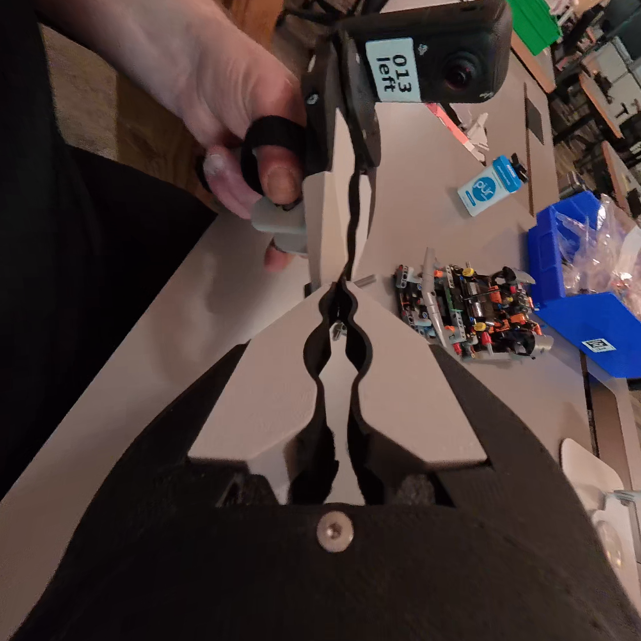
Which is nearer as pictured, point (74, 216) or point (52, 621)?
point (52, 621)

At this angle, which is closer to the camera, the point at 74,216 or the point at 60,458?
the point at 60,458

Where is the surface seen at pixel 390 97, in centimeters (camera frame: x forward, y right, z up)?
(20.7, 4.8, 15.1)

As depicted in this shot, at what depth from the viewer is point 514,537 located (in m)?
0.051

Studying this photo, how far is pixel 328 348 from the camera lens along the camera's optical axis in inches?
5.08

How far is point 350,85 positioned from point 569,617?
0.209 m

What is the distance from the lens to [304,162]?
0.167 m

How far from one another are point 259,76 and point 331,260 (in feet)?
0.366

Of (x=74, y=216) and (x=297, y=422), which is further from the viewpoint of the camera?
(x=74, y=216)

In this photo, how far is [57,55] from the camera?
1076 millimetres

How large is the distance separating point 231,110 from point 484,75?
0.144 meters

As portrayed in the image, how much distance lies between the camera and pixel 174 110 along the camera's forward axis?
0.218m

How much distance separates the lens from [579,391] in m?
0.474

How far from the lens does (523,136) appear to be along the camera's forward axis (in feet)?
3.195

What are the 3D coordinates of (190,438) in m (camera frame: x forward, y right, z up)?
(0.070, -0.027, -0.025)

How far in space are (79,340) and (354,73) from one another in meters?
0.220

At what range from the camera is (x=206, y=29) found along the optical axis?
183 millimetres

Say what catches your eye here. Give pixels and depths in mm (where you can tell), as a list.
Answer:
- grey axle (367, 280)
- part-built lego car (470, 313): 327 mm
